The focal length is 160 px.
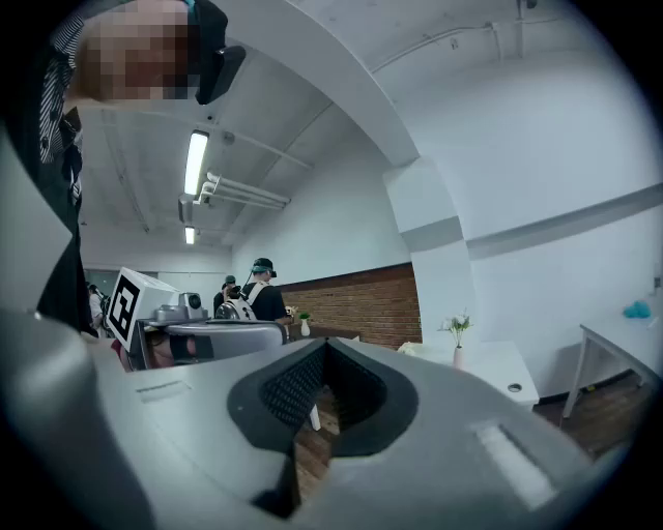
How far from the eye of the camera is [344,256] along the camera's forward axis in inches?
63.42

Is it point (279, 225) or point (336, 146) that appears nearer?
point (336, 146)

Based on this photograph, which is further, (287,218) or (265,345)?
(287,218)

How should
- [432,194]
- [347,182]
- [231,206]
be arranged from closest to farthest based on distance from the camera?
[432,194]
[347,182]
[231,206]

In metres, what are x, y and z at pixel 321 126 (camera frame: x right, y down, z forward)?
(-0.085, -1.574, 1.456)

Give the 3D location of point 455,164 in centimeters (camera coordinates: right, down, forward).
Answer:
(95.3, -75.5, 87.2)

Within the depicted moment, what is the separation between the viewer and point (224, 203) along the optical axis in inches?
99.62

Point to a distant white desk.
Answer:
(499, 364)

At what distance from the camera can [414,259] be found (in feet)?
3.587

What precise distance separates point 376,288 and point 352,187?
107.3cm

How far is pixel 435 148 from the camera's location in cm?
95.6

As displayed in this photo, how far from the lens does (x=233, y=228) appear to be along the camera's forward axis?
347.6 centimetres

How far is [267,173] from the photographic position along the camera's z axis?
6.619ft

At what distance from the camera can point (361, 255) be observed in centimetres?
148.1

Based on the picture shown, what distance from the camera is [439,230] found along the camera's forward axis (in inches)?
35.06

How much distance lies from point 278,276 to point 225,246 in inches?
126.19

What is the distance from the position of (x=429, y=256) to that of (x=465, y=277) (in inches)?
11.51

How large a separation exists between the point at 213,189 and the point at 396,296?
2483mm
